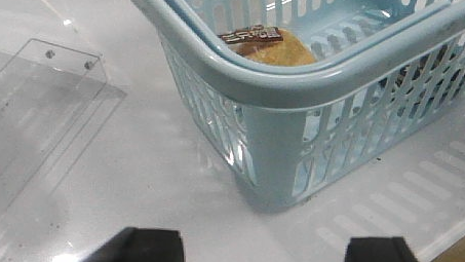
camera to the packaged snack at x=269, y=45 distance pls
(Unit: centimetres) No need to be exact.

approximately 45 cm

